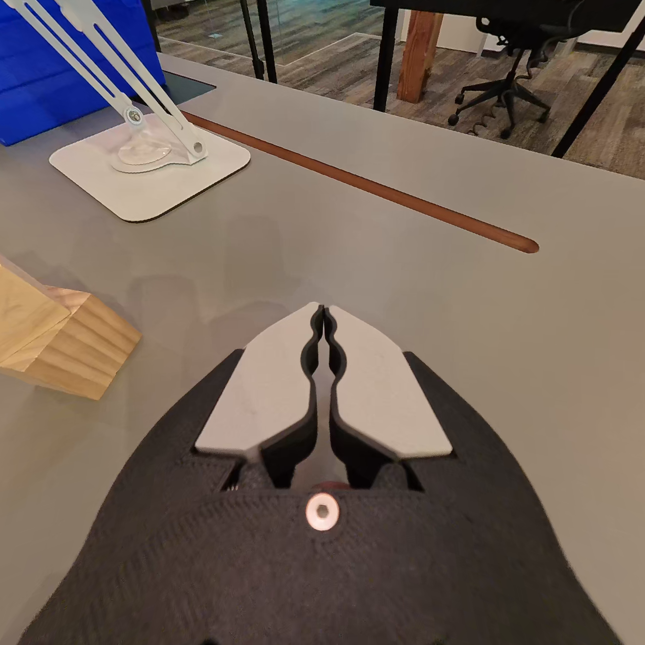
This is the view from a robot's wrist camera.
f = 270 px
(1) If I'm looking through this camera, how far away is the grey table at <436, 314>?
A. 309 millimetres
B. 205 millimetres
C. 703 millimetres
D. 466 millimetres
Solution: B
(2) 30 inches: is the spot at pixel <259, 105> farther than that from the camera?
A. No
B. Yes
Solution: A
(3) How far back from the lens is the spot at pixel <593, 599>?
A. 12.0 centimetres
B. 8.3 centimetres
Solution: A
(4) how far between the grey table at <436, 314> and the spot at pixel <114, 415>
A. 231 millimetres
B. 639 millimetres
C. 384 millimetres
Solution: A
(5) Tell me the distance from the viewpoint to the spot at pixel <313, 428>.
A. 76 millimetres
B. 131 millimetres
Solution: A
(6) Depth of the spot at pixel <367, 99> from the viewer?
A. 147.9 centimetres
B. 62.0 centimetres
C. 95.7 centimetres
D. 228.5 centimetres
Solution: D
